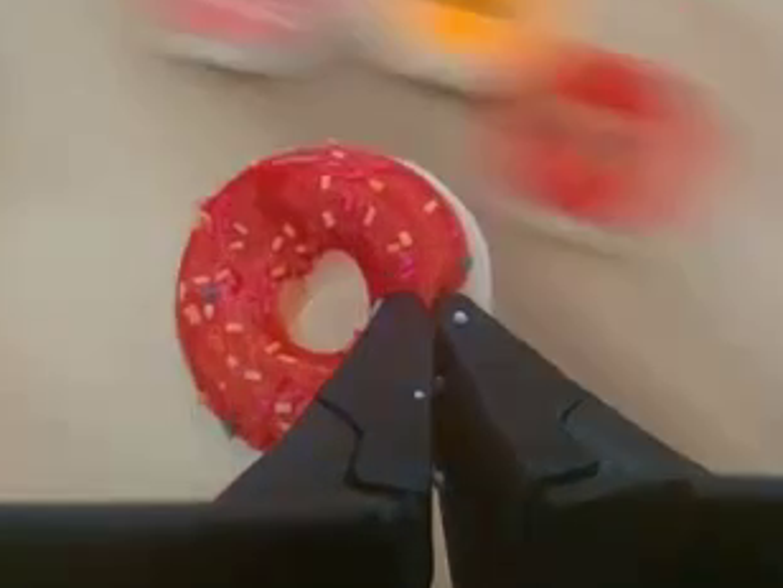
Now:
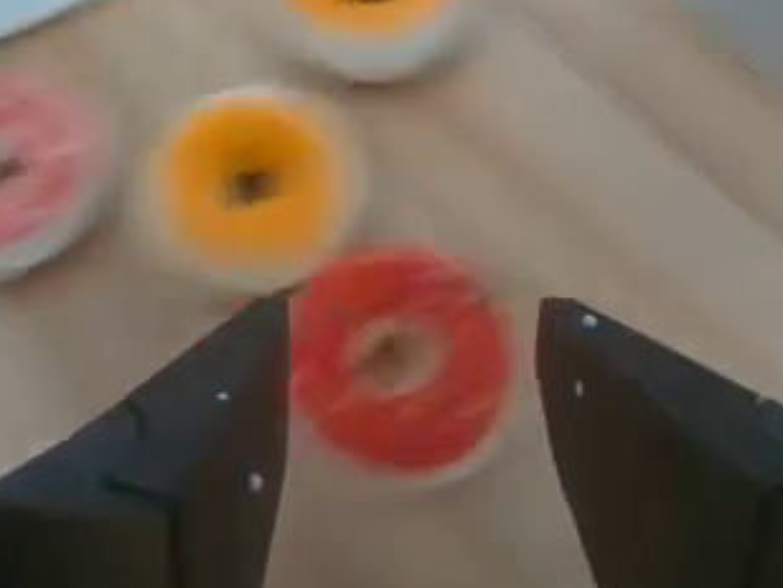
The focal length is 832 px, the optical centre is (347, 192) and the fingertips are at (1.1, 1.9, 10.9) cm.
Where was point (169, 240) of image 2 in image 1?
[401, 38]
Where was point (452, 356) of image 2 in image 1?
[645, 137]
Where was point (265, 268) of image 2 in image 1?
[486, 63]
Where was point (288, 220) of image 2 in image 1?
[502, 25]
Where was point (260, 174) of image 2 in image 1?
out of view
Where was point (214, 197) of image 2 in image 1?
[440, 2]
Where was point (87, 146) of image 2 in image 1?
out of view
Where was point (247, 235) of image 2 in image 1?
[472, 35]
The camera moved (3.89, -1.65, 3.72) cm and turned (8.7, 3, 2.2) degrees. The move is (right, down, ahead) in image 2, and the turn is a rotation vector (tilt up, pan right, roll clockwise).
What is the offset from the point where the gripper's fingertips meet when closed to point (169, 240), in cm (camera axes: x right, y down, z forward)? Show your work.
Match in image 1: (401, 38)
Lens distortion: small
Corrected for the turn = (401, 38) rotated by (-8.7, -3, -2.2) degrees = (353, 165)
Disparity in x = 353 − 169 = 184 px
Pixels from centre = 353 − 347 = 6 px
Depth = (focal length × move right − pixels from centre × move ahead) / disparity = (832 × 3.89 − 6 × 3.72) / 184 = (3236.48 − 22.32) / 184 = 3214.16 / 184 = 17.5 cm
Right of the camera = (x − centre x) × depth / focal length = (169 − 347) × 17.5 / 832 = -3.7 cm
Down from the camera = (y − centre y) × depth / focal length = (240 − 192) × 17.5 / 832 = 1.0 cm
From the fingertips = (right, down, depth) − fingertips = (-3.7, 1.0, 17.5) − (1.1, 1.9, 10.9) = (-4.8, -0.9, 6.6) cm
Would closing now pinch that exact spot? no
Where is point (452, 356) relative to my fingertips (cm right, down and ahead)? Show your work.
Match in image 1: (645, 137)
Lens distortion: small
Corrected for the turn = (645, 137) rotated by (-8.7, -3, -2.2) degrees = (597, 253)
Disparity in x = 597 − 452 = 145 px
Pixels from centre = 597 − 347 = 250 px
Depth = (focal length × move right − pixels from centre × move ahead) / disparity = (832 × 3.89 − 250 × 3.72) / 145 = (3236.48 − 930) / 145 = 2306.48 / 145 = 15.9 cm
Right of the camera = (x − centre x) × depth / focal length = (452 − 347) × 15.9 / 832 = 2.0 cm
Down from the camera = (y − centre y) × depth / focal length = (356 − 192) × 15.9 / 832 = 3.1 cm
From the fingertips = (right, down, depth) − fingertips = (2.0, 3.1, 15.9) − (1.1, 1.9, 10.9) = (0.9, 1.2, 5.0) cm
Would closing now pinch that exact spot? no
